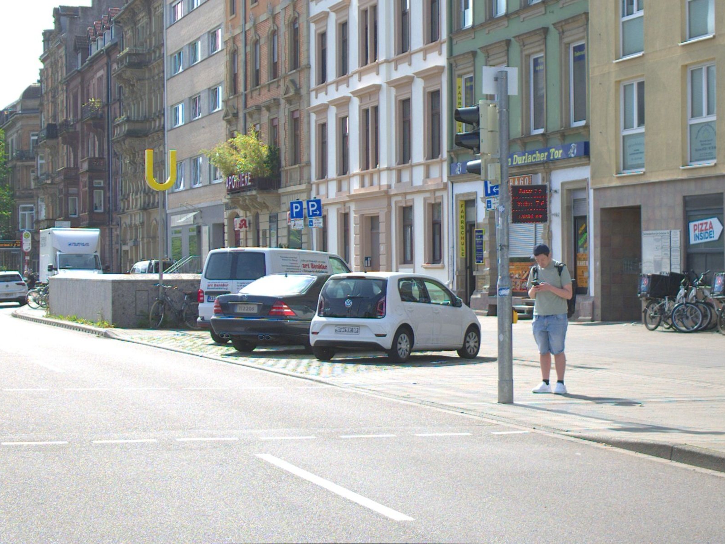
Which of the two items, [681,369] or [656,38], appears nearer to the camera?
[681,369]

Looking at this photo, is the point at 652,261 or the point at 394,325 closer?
the point at 394,325

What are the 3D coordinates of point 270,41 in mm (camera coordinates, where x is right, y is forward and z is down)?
(-4083, 68869, -10147)

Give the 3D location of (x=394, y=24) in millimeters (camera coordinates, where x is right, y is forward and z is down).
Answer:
(1098, 52904, -8378)

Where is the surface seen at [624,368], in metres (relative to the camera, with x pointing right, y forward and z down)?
(4.03, 23.97, 1.47)

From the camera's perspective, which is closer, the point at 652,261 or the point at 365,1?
the point at 652,261

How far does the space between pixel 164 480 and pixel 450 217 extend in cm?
3959

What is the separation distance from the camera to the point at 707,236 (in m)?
34.5

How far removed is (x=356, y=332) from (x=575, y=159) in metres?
16.1

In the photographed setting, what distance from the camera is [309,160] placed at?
6338cm

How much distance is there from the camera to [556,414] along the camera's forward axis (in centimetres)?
1580

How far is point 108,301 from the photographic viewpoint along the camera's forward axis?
139ft

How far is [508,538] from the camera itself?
28.4 ft

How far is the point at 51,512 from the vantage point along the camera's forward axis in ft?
30.3

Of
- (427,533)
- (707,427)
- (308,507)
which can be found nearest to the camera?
(427,533)

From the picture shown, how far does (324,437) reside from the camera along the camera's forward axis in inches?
522

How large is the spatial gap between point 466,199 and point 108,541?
130ft

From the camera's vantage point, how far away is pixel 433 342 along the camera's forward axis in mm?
26199

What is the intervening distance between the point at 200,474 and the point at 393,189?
4244cm

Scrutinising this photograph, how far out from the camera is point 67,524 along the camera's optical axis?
28.8 ft

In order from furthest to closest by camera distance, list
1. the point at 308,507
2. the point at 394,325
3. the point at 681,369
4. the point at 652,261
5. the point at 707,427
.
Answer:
the point at 652,261 → the point at 394,325 → the point at 681,369 → the point at 707,427 → the point at 308,507

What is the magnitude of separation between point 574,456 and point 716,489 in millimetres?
1795

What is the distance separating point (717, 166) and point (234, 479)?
2514 cm
